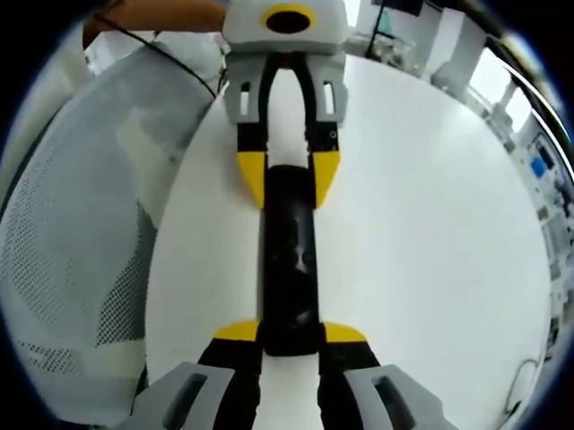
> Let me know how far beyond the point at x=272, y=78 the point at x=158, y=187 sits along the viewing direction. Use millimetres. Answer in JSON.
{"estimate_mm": 779}
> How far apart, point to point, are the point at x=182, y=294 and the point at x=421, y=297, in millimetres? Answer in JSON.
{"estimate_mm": 207}
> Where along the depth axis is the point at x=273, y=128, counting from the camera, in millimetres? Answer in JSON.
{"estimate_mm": 209}
